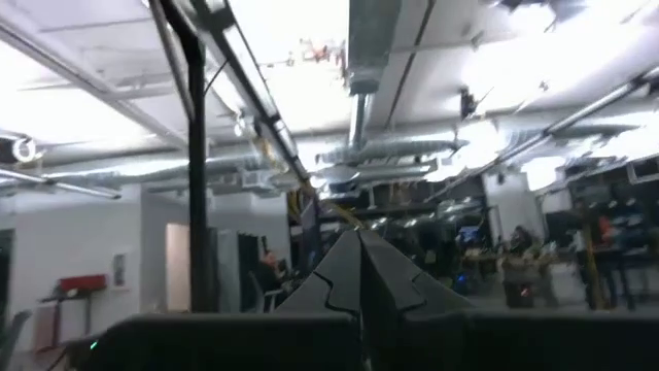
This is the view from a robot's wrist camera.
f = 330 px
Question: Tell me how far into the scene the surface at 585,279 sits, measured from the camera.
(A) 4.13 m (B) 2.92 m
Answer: A

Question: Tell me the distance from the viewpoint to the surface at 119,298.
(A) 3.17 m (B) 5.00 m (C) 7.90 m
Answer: B

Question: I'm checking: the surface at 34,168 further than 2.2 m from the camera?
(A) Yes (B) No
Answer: A

